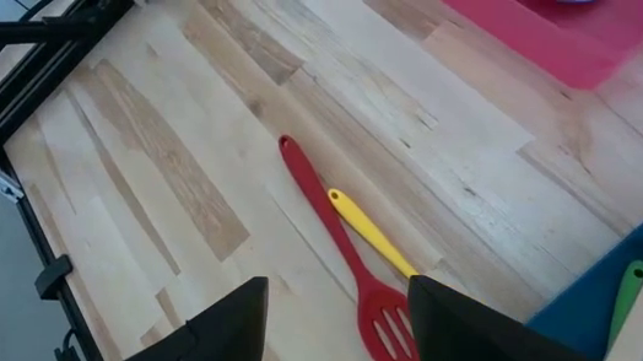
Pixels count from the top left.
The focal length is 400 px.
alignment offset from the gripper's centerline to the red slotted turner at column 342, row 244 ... Right 2.8 cm / down 9.8 cm.
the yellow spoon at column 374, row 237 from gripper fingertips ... 27.1 cm.
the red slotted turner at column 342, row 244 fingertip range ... 27.2 cm.
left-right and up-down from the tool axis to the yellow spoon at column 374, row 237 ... Right 5.7 cm / down 8.9 cm.
